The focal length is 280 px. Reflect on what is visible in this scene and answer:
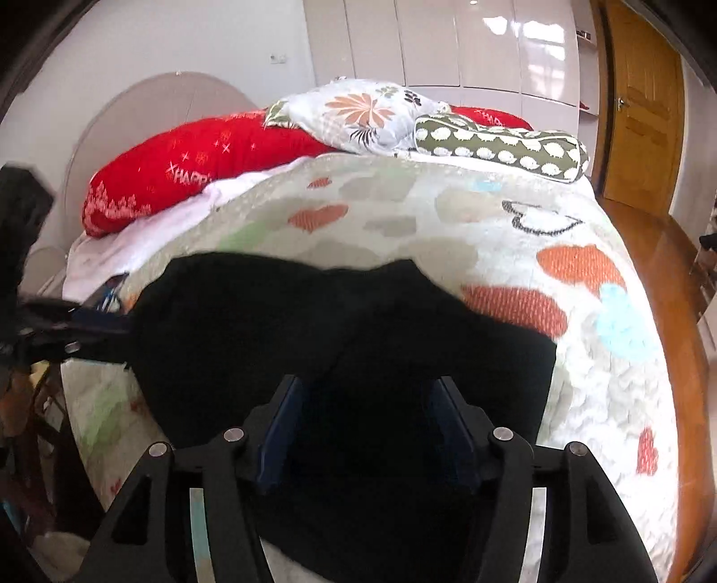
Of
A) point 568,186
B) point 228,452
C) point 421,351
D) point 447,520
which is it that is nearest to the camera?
point 228,452

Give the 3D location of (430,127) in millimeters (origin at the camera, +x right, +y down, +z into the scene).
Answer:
(148, -411, 515)

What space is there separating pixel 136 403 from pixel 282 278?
186 mm

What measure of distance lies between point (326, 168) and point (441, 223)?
354 millimetres

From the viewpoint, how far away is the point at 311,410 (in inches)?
5.96

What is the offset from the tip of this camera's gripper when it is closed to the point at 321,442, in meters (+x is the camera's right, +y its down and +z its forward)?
(-0.025, 0.037, 0.010)

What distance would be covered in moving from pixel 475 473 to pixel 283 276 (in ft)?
0.722

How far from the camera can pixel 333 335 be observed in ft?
0.613

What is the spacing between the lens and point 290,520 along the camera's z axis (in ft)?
0.358

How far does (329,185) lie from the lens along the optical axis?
45.2 cm

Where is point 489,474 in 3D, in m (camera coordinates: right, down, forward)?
(0.033, 0.044, 0.059)

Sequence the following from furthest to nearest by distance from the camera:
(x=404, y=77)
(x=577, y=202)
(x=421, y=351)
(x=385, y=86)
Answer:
1. (x=404, y=77)
2. (x=385, y=86)
3. (x=577, y=202)
4. (x=421, y=351)

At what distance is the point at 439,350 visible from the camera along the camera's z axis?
6.47 inches

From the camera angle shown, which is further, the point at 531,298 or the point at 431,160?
the point at 431,160

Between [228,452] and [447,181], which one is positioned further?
[447,181]

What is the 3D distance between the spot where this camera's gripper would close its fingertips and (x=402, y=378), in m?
0.034

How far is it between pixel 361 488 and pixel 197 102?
1.999 metres

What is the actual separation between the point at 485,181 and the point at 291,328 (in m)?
0.426

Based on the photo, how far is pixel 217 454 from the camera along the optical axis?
6.2 centimetres

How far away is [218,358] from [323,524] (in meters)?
0.142

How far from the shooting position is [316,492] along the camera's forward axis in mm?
120

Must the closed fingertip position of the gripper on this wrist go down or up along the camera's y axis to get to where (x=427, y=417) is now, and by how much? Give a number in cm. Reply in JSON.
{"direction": "down", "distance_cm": 2.2}

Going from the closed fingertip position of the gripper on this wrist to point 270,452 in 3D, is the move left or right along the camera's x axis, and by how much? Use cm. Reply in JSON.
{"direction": "left", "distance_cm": 2.9}

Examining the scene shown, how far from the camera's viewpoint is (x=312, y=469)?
0.130m

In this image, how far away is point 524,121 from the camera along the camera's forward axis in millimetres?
861

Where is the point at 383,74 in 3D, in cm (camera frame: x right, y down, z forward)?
(13.8, -179.9, 155.0)
